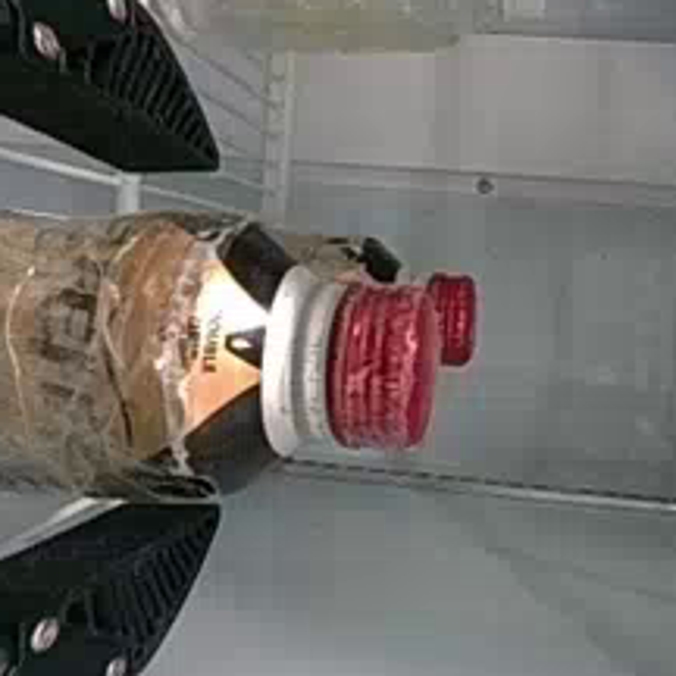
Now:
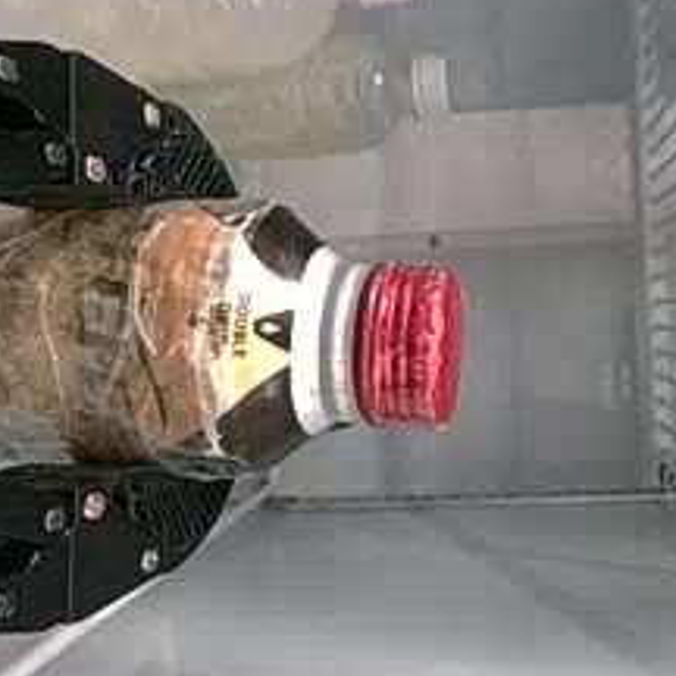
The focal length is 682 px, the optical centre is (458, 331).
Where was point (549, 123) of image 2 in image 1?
[638, 61]
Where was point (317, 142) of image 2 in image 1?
[374, 29]
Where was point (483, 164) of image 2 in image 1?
[554, 100]
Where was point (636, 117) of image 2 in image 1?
out of view
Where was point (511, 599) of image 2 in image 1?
[548, 628]
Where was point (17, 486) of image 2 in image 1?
on the gripper
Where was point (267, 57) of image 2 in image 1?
out of view
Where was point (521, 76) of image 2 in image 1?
[612, 1]
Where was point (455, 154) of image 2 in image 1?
[522, 85]
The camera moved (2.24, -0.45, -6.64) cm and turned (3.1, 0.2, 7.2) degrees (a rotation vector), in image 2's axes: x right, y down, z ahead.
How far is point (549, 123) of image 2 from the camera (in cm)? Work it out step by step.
In image 1: (638, 61)
Lens distortion: small
Corrected for the turn = (638, 61) rotated by (-3.1, -0.2, -7.2) degrees = (600, 83)
Shift in x = 600 - 549 = 51 px
Pixels from centre = 600 - 458 = 142 px
Depth = (focal length * move right - pixels from centre * move ahead) / shift = (682 * 2.24 - 142 * (-6.64)) / 51 = (1527.68 - (-942.88)) / 51 = 2470.56 / 51 = 48.4 cm
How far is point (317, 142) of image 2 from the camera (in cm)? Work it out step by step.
In image 1: (374, 29)
Lens distortion: small
Corrected for the turn = (374, 29) rotated by (-3.1, -0.2, -7.2) degrees = (339, 85)
Shift in y = 85 - 142 = -57 px
Pixels from centre = 85 - 331 = -246 px
Depth = (focal length * move down - pixels from centre * move ahead) / shift = (682 * (-0.45) - (-246) * (-6.64)) / (-57) = (-306.9 - 1633.44) / (-57) = -1940.34 / (-57) = 34.0 cm
